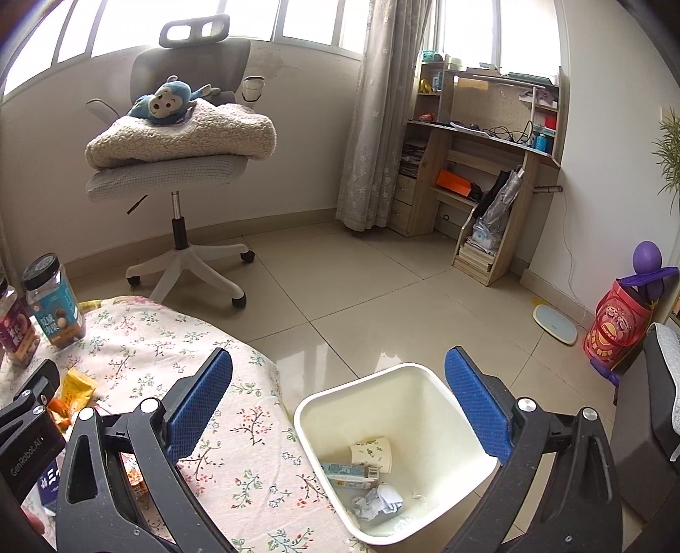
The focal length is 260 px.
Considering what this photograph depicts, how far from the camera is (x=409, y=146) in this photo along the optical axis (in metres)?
1.406

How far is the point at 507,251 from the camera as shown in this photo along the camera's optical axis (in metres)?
1.140

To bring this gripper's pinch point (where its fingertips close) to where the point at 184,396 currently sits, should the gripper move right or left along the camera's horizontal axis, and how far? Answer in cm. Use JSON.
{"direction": "left", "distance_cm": 5.3}

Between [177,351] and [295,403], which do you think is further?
[295,403]

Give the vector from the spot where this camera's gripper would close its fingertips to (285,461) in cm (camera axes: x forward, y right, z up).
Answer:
(11.0, -6.3, -17.0)

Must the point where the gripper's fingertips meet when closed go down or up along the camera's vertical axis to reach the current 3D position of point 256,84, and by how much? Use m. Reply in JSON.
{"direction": "up", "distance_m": 0.593}

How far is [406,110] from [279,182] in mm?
811

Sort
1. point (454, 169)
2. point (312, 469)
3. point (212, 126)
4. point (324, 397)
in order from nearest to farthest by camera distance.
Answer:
point (312, 469) < point (324, 397) < point (212, 126) < point (454, 169)

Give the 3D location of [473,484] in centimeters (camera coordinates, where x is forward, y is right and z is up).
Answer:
(21.4, 16.3, -25.2)

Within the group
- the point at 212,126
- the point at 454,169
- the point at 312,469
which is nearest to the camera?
the point at 312,469

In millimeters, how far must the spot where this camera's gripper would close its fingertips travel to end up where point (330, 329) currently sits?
708

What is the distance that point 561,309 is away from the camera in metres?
1.024

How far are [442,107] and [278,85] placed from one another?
1045mm

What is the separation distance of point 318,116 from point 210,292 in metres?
1.073

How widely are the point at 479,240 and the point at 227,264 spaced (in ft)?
3.931

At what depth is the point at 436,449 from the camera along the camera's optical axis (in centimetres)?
35.7

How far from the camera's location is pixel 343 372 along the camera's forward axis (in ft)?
2.240

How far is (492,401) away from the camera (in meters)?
0.069

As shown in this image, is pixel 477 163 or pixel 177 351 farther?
pixel 477 163

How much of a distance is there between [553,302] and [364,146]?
1.304 meters

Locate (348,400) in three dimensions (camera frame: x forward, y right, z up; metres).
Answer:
(0.349, 0.012, -0.176)

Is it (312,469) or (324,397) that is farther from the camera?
(324,397)

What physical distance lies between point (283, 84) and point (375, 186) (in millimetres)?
745

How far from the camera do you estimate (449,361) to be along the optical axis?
0.102m

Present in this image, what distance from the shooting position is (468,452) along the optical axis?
0.291m

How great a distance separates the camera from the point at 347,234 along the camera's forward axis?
1.486 metres

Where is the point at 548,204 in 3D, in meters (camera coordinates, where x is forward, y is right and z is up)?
(1.017, 1.096, 0.388)
